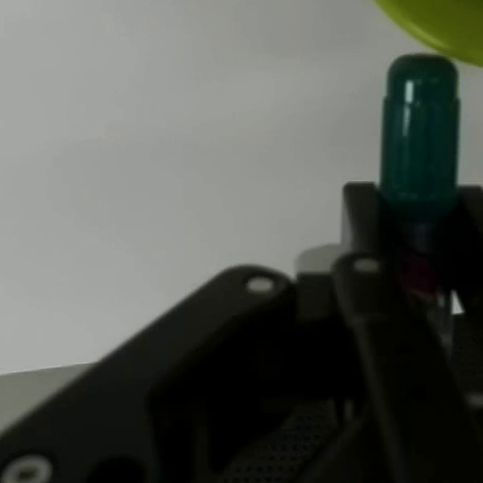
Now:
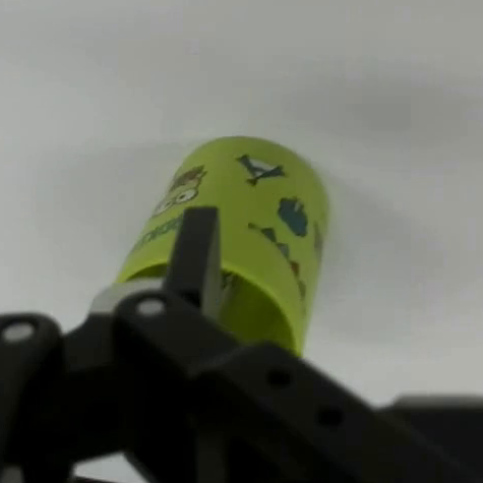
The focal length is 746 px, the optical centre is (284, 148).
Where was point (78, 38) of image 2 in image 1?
out of view
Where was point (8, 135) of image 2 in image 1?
out of view
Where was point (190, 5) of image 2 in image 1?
out of view
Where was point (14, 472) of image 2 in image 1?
on the gripper
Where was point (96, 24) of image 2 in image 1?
out of view
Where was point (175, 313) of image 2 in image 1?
on the gripper
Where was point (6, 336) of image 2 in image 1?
on the gripper
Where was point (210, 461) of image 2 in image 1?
on the gripper
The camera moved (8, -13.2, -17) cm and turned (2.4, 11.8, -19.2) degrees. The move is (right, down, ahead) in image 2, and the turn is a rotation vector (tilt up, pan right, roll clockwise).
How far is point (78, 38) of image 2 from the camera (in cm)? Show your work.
Same point in image 1: out of view, so can't triangulate
Estimated depth ≈ 35.8 cm
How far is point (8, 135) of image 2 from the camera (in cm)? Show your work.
Same point in image 1: out of view, so can't triangulate
Estimated depth ≈ 39.8 cm
